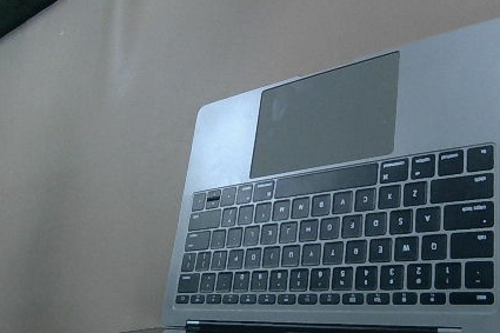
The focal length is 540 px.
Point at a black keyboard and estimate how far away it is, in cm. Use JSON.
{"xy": [394, 231], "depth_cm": 36.3}
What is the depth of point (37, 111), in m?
0.78
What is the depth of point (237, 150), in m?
0.48
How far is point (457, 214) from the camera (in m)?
0.34
